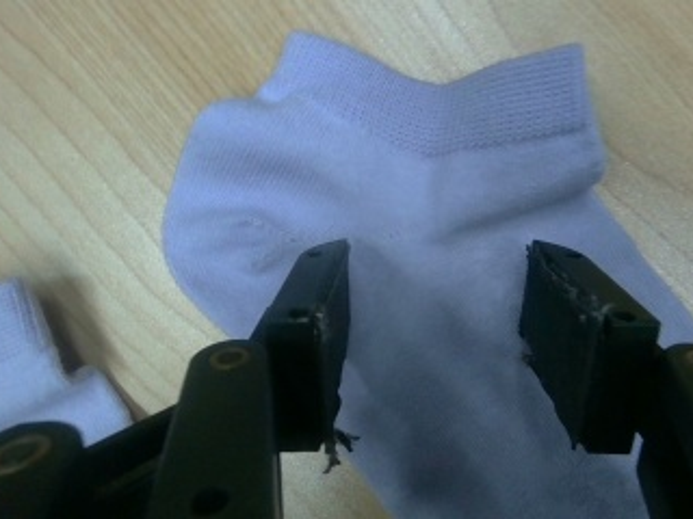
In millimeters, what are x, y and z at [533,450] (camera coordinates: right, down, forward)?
(37, 38, 90)

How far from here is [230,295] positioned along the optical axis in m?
0.10

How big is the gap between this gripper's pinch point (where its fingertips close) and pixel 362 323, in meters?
0.02

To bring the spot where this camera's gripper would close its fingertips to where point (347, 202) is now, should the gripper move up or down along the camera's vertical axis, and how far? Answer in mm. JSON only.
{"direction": "up", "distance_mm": 18}

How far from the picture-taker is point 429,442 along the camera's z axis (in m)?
0.09

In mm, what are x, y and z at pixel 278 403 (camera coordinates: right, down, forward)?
(-10, 22, 72)

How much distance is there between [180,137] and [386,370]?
7.6 centimetres

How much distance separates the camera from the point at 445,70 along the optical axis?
4.34 inches

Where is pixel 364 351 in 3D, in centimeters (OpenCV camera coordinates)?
(0.4, 1.8, 9.5)

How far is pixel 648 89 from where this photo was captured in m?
0.10

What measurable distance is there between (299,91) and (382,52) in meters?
0.03

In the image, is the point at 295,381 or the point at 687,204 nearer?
the point at 295,381

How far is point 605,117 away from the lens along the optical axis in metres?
0.10

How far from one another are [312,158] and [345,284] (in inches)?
1.04

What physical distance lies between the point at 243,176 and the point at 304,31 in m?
0.04

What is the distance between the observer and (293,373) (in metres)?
0.07

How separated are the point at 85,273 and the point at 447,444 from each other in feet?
0.31

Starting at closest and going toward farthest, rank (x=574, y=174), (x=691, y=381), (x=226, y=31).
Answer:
(x=691, y=381), (x=574, y=174), (x=226, y=31)

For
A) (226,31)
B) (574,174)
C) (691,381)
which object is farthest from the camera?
(226,31)

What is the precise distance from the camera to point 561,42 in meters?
0.11

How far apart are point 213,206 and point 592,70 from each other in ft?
0.30

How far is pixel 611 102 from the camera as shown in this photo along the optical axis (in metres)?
0.10

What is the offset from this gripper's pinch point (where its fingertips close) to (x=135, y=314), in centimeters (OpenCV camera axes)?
(-7.1, 0.7, 1.0)

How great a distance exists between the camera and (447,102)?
0.300 feet

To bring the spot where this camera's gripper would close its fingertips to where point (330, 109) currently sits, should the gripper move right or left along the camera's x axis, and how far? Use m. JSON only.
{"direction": "left", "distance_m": 0.023}

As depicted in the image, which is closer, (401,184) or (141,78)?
(401,184)

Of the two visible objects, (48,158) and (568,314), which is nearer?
(568,314)
